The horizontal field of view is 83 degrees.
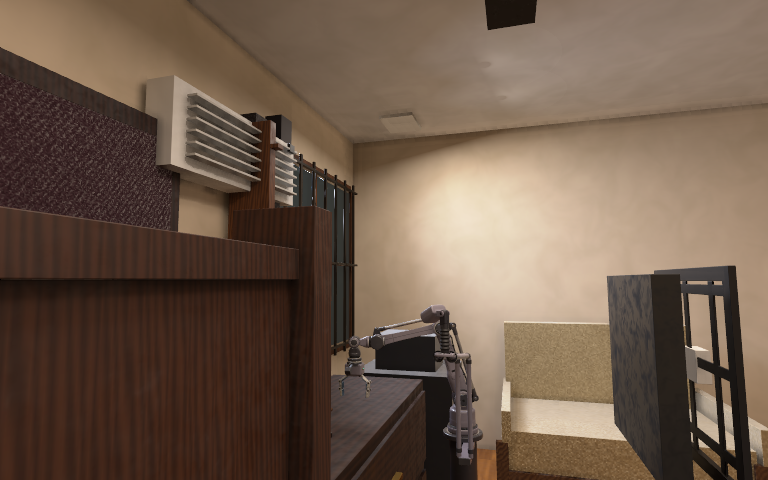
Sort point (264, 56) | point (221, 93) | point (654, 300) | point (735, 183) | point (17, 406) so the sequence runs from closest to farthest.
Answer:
1. point (17, 406)
2. point (654, 300)
3. point (221, 93)
4. point (264, 56)
5. point (735, 183)

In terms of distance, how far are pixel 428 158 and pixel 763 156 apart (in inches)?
110.46

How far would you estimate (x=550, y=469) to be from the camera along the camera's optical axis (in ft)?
9.213

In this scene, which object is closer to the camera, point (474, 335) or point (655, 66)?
point (655, 66)

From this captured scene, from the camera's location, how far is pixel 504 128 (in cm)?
420.9

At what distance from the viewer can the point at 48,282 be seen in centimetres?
47.9

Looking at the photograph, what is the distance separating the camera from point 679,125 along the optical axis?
3.801 meters

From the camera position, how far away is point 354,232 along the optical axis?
14.257 ft

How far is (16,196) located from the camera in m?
1.357

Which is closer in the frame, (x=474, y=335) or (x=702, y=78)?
(x=702, y=78)

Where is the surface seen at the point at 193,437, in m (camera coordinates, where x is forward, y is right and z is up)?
(0.687, -0.300, -0.311)

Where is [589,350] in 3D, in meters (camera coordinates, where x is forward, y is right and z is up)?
(3.581, 1.685, -0.906)

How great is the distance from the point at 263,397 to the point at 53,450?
0.430m

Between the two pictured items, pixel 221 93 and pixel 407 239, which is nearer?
pixel 221 93

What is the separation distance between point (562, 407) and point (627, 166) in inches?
85.14

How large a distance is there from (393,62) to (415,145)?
156.5cm

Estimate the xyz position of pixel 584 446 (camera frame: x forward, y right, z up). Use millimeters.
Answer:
(2766, 1270, -1308)

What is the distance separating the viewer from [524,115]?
3.879 m

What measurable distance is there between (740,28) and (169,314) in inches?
131.65

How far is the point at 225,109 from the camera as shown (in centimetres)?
215.1

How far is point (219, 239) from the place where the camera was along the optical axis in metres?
0.733

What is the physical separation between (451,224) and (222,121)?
262.5cm

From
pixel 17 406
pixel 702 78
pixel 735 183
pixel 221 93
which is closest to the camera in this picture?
pixel 17 406
